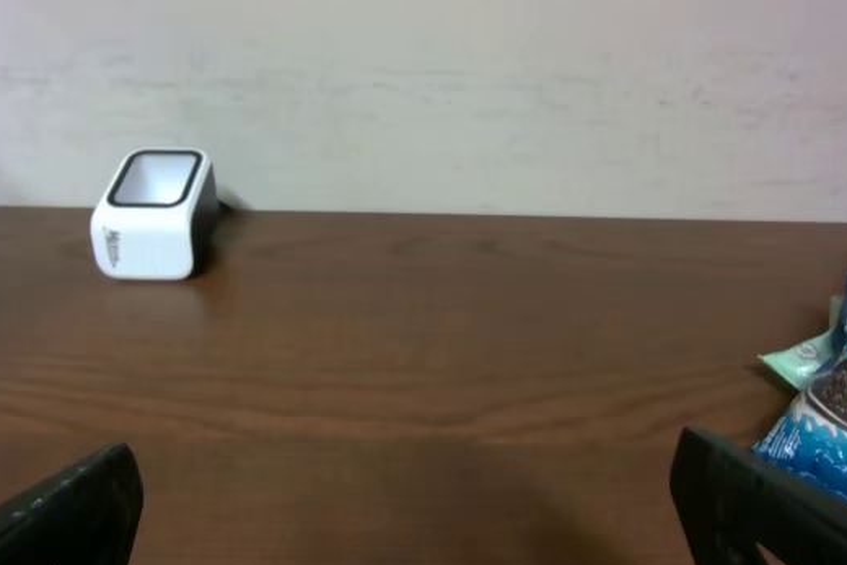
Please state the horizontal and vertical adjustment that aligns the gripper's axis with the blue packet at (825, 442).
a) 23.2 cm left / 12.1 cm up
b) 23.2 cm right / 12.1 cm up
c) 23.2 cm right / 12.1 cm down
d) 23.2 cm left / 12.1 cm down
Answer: c) 23.2 cm right / 12.1 cm down
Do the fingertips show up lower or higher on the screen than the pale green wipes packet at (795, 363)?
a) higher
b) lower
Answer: b) lower
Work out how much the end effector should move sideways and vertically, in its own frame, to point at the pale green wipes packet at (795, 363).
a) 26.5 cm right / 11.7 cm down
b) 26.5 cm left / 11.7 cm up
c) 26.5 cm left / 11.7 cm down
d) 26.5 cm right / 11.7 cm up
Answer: a) 26.5 cm right / 11.7 cm down
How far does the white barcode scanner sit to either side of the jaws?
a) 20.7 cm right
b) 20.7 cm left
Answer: b) 20.7 cm left
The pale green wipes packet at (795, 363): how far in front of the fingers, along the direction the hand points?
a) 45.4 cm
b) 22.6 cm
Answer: b) 22.6 cm
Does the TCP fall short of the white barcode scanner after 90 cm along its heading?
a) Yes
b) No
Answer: b) No
